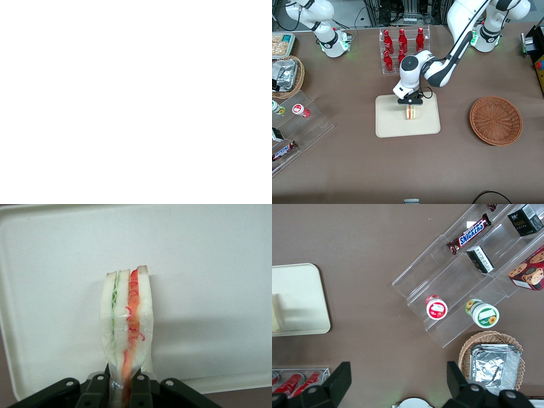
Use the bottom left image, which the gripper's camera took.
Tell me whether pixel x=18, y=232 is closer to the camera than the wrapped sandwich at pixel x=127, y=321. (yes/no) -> No.
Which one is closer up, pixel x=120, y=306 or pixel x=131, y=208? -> Pixel x=120, y=306.
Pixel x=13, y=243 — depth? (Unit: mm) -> 224 mm.
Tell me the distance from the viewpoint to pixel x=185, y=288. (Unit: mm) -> 228 mm.
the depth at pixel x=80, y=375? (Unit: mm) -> 239 mm.
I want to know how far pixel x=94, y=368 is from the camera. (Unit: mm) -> 238 mm.
